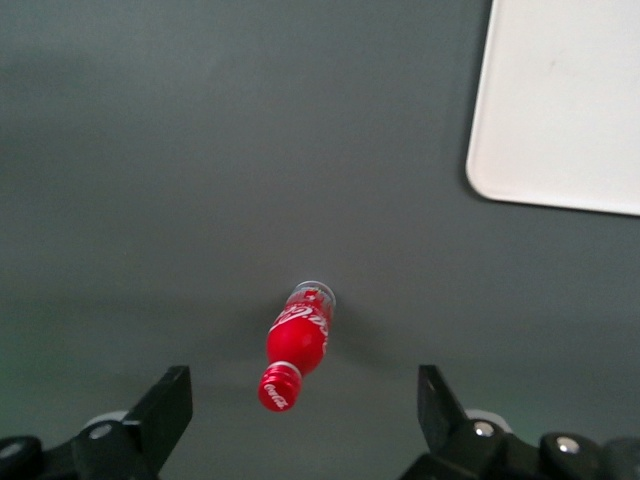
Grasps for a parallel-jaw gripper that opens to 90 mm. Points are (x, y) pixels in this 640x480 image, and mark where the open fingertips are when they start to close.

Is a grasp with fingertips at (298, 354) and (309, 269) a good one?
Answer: No

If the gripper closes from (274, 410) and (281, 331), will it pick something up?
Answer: Yes

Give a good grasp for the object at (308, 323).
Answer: [[260, 351], [313, 381]]

